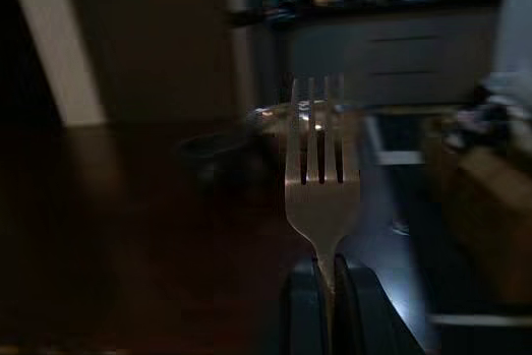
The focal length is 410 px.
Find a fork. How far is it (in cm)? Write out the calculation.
Position in the image: (322, 203)
Edge pixels: (286, 205), (358, 205)
Apparent span = 358 - 286 = 72 px
Actual span ≈ 2.1 cm
Depth = focal length · actual span / apparent span = 410 · 2.1 / 72 = 12.0 cm
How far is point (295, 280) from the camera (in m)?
0.090
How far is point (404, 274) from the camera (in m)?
0.323
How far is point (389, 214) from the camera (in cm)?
40.9
